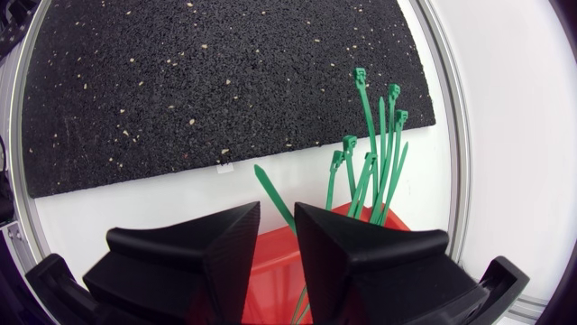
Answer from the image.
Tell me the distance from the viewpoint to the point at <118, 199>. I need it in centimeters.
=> Estimated at 14.7 centimeters.
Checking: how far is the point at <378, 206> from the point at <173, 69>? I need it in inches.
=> Somewhere around 8.1 inches.
